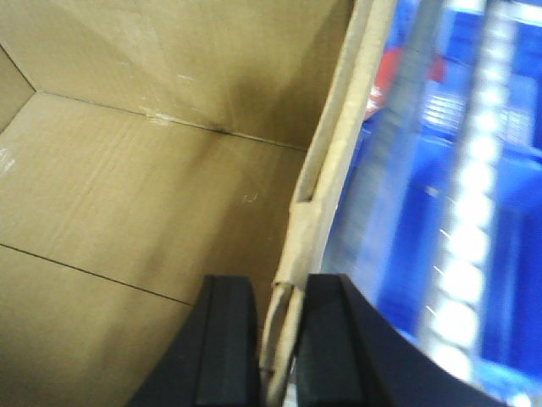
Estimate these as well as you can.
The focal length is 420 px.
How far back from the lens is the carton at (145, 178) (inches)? Somewhere near 13.8 inches.
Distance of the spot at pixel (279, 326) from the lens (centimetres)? That's 10.2 centimetres.
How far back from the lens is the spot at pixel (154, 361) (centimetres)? It's 27.7 centimetres away.
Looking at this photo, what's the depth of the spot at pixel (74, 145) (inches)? Somewhere near 14.6 inches.
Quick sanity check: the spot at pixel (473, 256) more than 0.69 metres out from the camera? nope
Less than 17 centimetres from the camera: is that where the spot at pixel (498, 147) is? nope
